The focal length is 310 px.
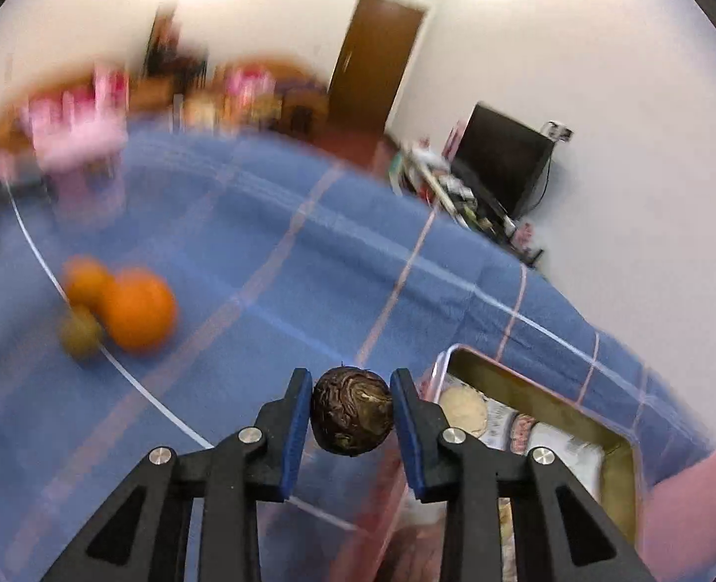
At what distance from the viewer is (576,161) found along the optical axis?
1052 mm

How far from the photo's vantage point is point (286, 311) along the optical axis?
21.1cm

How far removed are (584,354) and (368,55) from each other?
4.28m

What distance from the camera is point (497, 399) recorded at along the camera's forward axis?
189 millimetres

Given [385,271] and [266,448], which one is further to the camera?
[385,271]

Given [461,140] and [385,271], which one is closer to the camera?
[385,271]

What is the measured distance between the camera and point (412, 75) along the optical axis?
3241 millimetres

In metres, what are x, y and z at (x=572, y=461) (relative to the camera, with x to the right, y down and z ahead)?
(0.180, 0.139, 0.175)

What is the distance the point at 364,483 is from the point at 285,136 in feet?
10.65

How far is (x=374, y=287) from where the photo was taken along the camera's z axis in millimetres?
230

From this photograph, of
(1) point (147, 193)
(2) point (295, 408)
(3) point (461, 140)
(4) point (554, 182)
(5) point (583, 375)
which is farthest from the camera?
(3) point (461, 140)

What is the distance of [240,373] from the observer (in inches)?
6.60

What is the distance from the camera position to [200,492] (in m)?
0.06

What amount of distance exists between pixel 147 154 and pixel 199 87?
3.19 meters

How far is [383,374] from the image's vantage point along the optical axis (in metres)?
0.20

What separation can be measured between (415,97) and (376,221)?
12.197 ft

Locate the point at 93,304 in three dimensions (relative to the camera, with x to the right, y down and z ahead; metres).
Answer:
(-0.169, 0.007, 0.140)

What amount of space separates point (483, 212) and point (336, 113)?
3.15 m

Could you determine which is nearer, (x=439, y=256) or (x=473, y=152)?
(x=439, y=256)

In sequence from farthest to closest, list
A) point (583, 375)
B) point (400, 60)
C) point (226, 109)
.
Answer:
point (400, 60) → point (226, 109) → point (583, 375)

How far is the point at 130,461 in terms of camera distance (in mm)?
105

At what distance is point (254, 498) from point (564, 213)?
1506 millimetres

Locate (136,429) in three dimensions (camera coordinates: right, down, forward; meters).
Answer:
(-0.118, 0.074, 0.118)
